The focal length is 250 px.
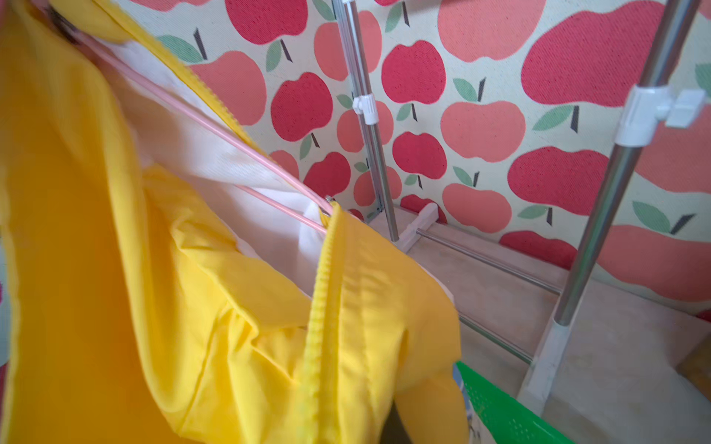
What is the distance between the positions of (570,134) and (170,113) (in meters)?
0.605

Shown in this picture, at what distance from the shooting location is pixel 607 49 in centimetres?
38.3

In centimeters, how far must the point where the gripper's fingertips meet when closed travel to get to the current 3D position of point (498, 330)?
51.8

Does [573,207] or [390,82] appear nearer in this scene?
[573,207]

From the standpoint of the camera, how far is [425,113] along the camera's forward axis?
2.115ft

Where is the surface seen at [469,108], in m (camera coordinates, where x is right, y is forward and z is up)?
(0.255, 0.566, 0.223)

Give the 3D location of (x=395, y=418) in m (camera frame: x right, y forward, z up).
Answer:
(0.009, 0.061, -0.046)

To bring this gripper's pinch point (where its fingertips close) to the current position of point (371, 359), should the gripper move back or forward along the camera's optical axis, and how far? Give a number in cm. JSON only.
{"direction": "back", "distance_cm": 2.2}

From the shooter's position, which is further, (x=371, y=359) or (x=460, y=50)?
(x=460, y=50)

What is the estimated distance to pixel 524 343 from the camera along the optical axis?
0.469 metres

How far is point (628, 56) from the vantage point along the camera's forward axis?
0.372 metres

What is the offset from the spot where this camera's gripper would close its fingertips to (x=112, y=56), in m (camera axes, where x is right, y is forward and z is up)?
(-0.128, 0.033, 0.126)

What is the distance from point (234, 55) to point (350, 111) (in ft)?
1.031

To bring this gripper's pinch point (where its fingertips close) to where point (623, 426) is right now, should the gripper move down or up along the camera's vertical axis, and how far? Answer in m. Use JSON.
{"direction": "down", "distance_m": 0.237}

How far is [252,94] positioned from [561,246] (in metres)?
0.762

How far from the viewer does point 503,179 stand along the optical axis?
591 millimetres

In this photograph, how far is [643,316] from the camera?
0.458m

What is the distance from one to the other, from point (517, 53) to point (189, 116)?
55.2cm

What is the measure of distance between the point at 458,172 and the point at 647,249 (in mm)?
378

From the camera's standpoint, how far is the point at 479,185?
643 mm

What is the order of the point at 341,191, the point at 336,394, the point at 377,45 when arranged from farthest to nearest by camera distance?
the point at 341,191
the point at 377,45
the point at 336,394

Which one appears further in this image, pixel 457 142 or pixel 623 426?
pixel 457 142

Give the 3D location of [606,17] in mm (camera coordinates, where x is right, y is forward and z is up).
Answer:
(371, 369, 272)

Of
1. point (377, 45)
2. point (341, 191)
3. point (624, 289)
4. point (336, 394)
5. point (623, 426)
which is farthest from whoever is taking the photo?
point (341, 191)

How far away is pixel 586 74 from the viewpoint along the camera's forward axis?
1.355ft

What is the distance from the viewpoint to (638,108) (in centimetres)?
23.2
